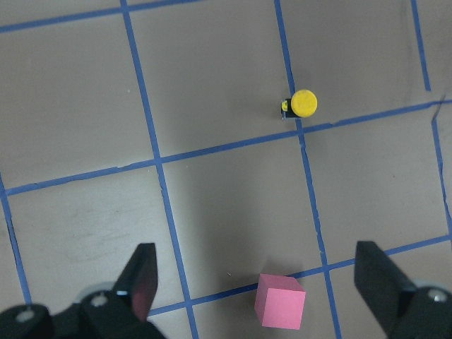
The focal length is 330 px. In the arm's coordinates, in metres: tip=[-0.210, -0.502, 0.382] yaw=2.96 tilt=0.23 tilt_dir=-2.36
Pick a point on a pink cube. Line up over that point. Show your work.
Pink cube: at (280, 298)
Where the gripper would land: (212, 189)
Error right in the image ≈ 0.095 m
Error up in the image ≈ -0.159 m
Image right, in the arm's axes = (cos(yaw), sin(yaw)) = (cos(2.96), sin(2.96)) = (-0.984, 0.181)
Image up, in the arm's axes = (-sin(yaw), cos(yaw)) = (-0.181, -0.984)
Move = error right × image right + error up × image up = 0.095 × (-0.984, 0.181) + (-0.159) × (-0.181, -0.984) = (-0.065, 0.174) m
Goal = tip + move = (-0.210, -0.502) + (-0.065, 0.174) = (-0.275, -0.328) m
Length of the move = √((-0.065)² + 0.174²) = 0.186 m
Lined up before the move (within 0.02 m)? 0.186 ≥ 0.02, so no
